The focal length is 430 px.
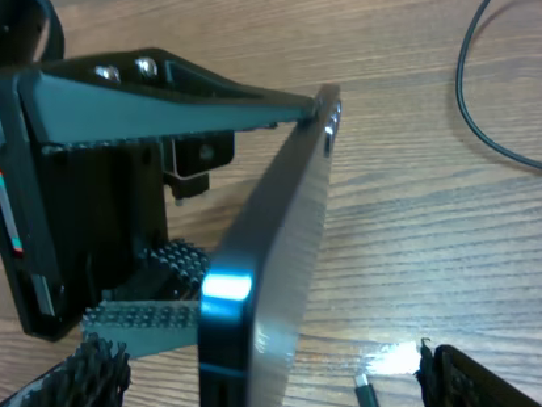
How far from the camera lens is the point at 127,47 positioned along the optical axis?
0.468 m

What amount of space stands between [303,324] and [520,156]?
0.656 ft

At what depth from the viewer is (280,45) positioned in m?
0.416

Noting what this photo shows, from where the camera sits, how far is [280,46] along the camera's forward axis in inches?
16.38

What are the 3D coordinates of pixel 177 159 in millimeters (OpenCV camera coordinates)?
(-47, -22, 219)

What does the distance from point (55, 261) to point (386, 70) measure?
1.047 ft

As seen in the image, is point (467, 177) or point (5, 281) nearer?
point (467, 177)

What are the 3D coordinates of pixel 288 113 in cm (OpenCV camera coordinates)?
(0.5, -2.7, 12.9)

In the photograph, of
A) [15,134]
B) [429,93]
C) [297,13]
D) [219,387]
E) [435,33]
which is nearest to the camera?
[219,387]

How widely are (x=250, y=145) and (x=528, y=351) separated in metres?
0.257

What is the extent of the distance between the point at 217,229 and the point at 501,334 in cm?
21.8

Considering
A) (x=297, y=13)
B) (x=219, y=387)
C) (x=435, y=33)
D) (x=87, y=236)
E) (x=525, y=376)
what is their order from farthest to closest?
(x=297, y=13)
(x=435, y=33)
(x=525, y=376)
(x=87, y=236)
(x=219, y=387)

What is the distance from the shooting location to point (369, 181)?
334mm

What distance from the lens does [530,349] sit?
0.852 feet

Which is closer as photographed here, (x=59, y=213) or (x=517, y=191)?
(x=59, y=213)

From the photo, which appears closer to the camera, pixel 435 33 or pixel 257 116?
pixel 257 116

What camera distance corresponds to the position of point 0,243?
0.146 metres

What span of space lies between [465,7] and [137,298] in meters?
0.378

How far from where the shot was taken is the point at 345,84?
14.89 inches

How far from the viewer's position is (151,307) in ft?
0.544

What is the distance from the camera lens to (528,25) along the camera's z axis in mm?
358

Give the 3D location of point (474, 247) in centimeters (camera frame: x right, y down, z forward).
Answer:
(14.2, 3.1, 29.3)

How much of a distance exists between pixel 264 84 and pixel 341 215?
0.153 meters
